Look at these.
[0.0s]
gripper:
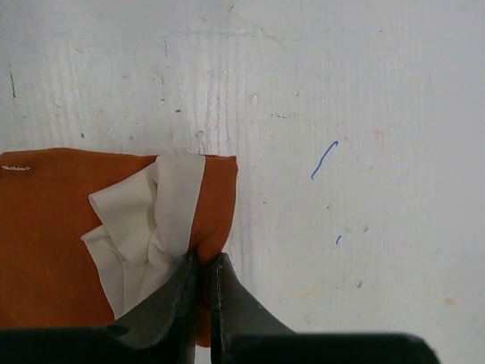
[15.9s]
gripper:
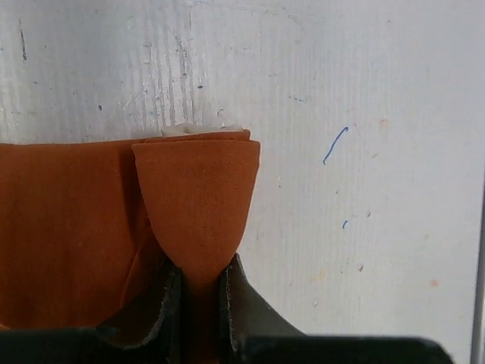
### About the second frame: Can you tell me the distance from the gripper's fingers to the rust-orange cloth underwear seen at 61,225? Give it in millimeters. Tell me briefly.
59 millimetres away.

